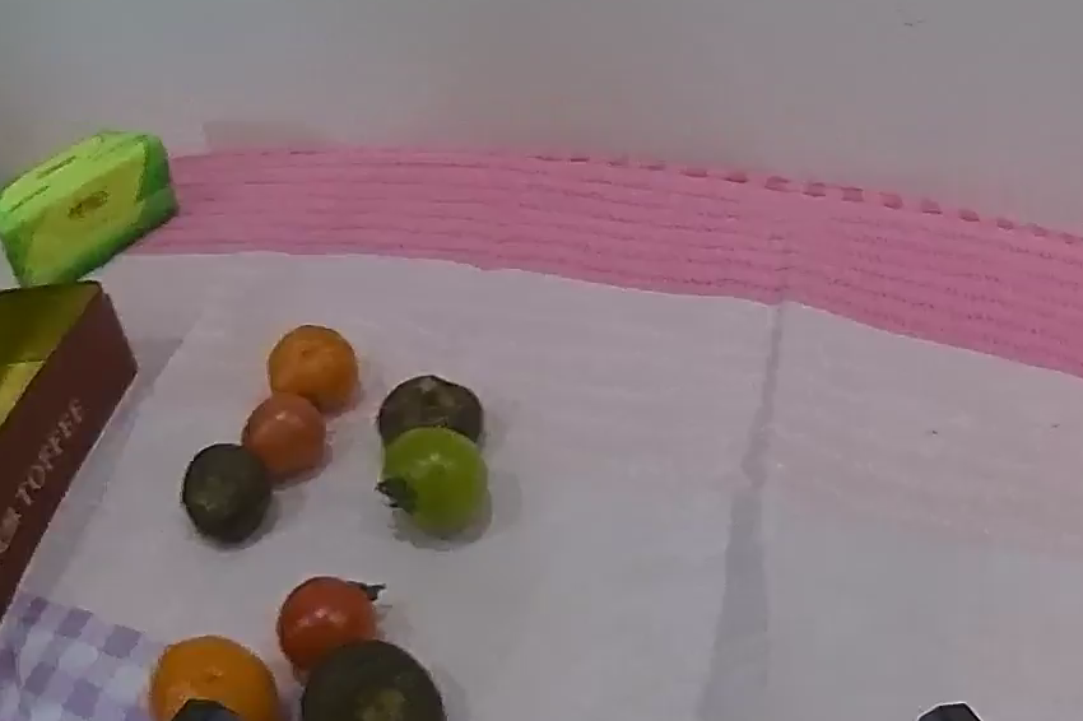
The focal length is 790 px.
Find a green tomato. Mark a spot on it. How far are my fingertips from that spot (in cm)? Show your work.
Where the fingertips would meet: at (580, 694), depth: about 12.9 cm
Green tomato: at (432, 469), depth: about 26.5 cm
Ahead = object depth - fingertip depth = 26.5 - 12.9 = 13.6 cm
Right of the fingertips: about -4.9 cm
Down from the fingertips: about -3.9 cm
Total distance = sqrt(ahead^2 + right^2 + down^2) = sqrt(13.6^2 + (-4.9)^2 + (-3.9)^2) = 15.0 cm
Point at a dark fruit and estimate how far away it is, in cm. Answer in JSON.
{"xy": [368, 698], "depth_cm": 21.1}
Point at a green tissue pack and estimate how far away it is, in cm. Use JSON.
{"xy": [93, 199], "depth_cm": 41.8}
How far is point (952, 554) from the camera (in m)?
0.262
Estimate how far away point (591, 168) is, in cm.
45.8
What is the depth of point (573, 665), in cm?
24.3
